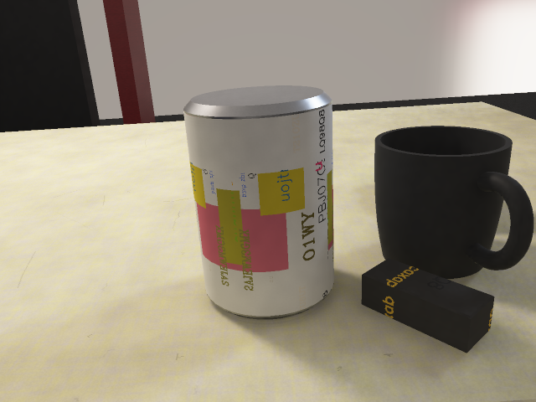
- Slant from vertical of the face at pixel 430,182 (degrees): 1
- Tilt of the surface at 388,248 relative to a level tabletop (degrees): 79
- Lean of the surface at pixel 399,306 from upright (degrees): 0
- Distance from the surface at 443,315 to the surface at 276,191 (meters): 0.094
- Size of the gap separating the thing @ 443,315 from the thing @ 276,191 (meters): 0.017
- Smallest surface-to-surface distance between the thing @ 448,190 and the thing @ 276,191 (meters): 0.033
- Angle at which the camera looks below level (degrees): 21
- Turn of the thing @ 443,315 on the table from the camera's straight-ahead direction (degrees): 41
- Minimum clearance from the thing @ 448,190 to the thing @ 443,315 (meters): 0.018
